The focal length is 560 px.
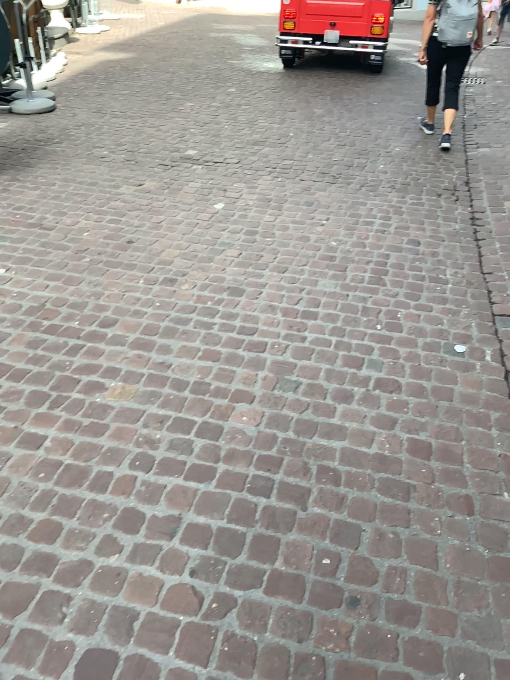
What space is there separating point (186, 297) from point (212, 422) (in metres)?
0.94

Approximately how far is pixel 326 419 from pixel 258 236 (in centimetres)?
167

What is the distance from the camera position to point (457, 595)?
1.51 m

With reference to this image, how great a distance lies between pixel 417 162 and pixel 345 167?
0.66 m

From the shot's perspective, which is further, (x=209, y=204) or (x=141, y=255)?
(x=209, y=204)

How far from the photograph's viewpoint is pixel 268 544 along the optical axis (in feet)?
5.41

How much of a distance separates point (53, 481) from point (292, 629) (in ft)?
2.98

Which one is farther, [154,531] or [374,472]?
[374,472]

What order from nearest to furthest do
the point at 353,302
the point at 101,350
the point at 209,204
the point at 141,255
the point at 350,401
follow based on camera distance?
the point at 350,401 → the point at 101,350 → the point at 353,302 → the point at 141,255 → the point at 209,204

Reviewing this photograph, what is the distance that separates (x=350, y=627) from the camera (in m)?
1.44

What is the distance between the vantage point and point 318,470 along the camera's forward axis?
1.90m

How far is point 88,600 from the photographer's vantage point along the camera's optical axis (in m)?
1.50

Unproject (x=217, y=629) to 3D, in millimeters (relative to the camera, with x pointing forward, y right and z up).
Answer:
(1436, -92, -757)

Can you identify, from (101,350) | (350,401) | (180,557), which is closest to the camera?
(180,557)

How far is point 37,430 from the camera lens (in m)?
2.06

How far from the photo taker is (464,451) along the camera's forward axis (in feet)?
6.44

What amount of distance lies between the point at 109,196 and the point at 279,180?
1273 millimetres

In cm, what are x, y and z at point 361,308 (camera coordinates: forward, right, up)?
(277, 53, 12)

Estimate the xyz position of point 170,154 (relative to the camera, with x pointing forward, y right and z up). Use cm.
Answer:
(484, -72, 154)

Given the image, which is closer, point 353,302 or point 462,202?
point 353,302

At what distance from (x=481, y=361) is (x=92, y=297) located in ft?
6.13

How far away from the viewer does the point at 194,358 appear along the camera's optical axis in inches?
95.7

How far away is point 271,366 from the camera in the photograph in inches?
93.8
